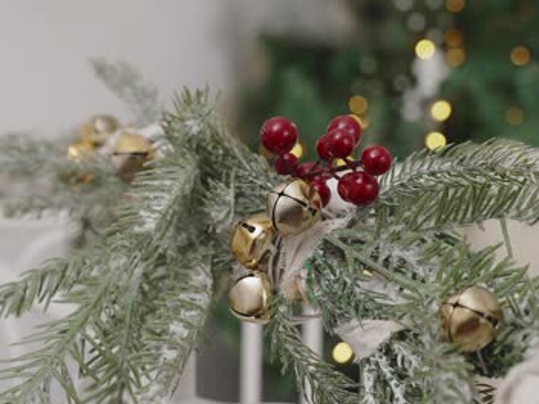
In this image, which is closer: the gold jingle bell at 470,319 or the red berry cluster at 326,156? The gold jingle bell.
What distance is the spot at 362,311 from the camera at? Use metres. The camera is 0.522 metres from the spot at 362,311.
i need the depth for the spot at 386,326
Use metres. 0.504 metres from the camera.
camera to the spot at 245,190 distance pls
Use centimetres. It's about 60.6 centimetres away.
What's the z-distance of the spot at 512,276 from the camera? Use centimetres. Maybe 50.7 centimetres.
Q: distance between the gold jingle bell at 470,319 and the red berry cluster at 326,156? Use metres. Roughly 0.144 metres.
